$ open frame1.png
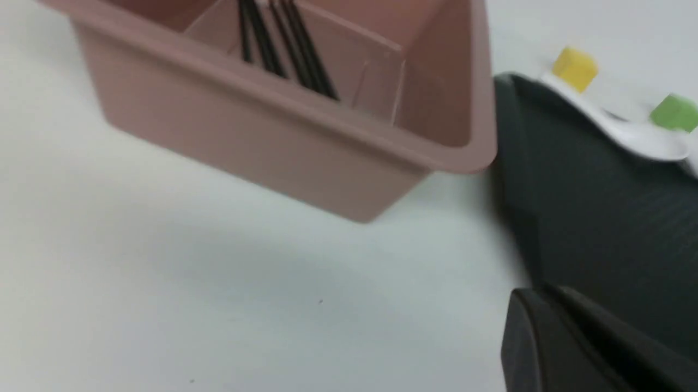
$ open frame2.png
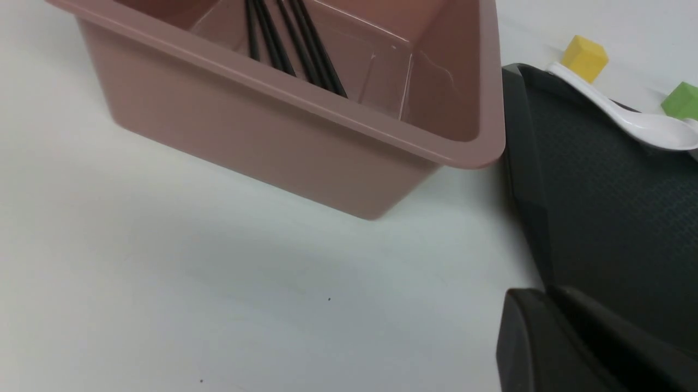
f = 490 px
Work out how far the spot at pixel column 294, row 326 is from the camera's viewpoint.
232 mm
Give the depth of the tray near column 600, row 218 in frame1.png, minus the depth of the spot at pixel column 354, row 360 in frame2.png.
158 mm
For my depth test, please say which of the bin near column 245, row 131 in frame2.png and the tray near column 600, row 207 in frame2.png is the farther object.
The tray
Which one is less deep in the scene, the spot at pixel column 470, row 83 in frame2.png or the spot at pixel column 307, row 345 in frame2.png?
The spot at pixel column 307, row 345 in frame2.png
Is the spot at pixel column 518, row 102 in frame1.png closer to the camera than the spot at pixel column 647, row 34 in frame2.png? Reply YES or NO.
YES
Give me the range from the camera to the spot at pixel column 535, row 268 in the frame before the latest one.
304 mm
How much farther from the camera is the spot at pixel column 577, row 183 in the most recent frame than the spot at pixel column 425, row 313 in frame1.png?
123 mm
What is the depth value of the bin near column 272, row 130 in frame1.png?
228 mm
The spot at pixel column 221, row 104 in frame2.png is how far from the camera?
226 mm
